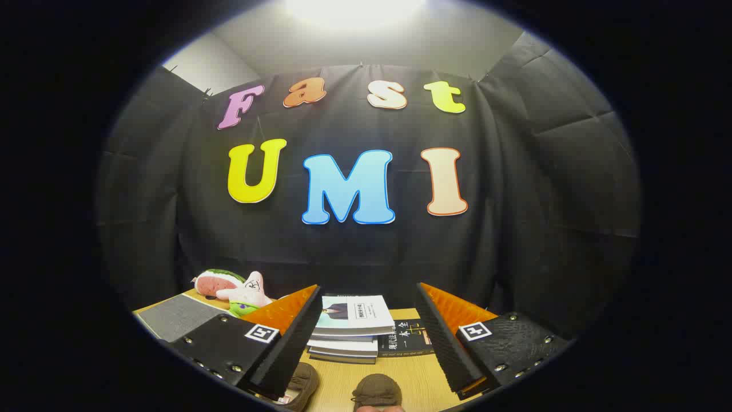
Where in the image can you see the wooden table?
[412,377]

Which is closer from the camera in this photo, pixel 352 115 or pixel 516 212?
pixel 516 212

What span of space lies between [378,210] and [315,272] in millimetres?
364

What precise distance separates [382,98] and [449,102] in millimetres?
343

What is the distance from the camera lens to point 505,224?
64.7 centimetres

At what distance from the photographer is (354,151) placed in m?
0.707

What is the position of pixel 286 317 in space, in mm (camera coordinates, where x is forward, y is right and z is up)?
(83, -49, -68)

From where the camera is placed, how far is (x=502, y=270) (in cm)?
62.6

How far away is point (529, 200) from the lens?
1.790ft

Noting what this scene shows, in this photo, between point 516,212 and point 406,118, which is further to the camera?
point 406,118

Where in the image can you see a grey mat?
(177, 316)

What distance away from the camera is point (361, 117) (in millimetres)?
718

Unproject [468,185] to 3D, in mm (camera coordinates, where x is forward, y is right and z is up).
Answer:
(699, 400, 132)

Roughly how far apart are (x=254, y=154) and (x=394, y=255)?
79.1 cm

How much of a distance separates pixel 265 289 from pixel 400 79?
1.341 metres

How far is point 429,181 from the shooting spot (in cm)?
70.0

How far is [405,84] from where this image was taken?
0.734 metres

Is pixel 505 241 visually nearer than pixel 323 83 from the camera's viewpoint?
Yes

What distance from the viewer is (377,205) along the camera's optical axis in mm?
690
